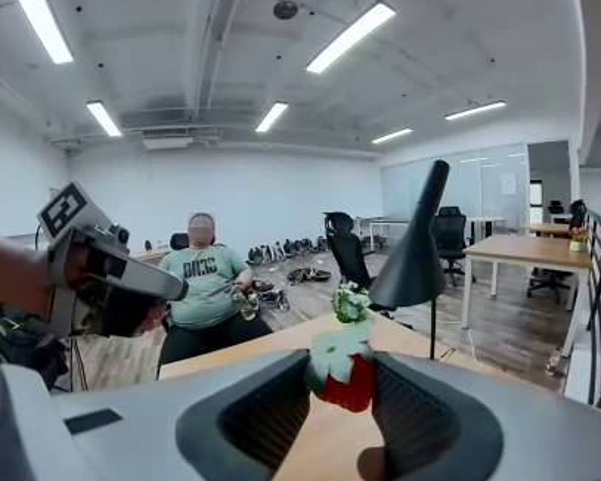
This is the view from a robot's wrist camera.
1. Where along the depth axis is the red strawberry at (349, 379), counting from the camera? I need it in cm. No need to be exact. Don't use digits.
nine centimetres
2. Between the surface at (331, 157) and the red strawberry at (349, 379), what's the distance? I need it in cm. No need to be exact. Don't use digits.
six hundred sixty-two centimetres
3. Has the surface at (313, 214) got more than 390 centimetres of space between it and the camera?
yep
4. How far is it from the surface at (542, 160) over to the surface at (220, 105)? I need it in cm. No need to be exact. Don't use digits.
six hundred eighty-one centimetres
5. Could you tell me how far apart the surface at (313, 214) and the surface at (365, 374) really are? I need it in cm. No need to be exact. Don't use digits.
five hundred ninety-nine centimetres
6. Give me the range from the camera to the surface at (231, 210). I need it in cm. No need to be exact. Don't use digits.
five hundred twenty-four centimetres
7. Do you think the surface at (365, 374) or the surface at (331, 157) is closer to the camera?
the surface at (365, 374)
